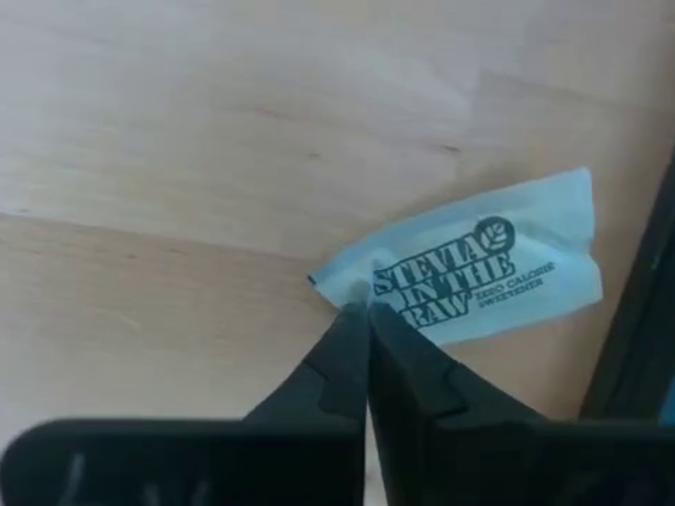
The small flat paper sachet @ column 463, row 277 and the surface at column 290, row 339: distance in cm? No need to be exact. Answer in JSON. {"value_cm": 4}
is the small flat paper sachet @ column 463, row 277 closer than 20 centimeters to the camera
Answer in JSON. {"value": true}
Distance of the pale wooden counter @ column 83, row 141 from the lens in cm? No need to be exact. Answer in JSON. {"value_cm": 8}
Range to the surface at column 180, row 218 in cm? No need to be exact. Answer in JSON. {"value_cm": 9}
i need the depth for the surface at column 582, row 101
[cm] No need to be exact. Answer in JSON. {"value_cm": 10}
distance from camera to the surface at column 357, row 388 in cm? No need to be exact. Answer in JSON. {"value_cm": 7}
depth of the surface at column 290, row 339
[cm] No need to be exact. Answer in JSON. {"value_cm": 10}
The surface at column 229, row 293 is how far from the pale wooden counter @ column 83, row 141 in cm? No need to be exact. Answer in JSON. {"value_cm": 4}
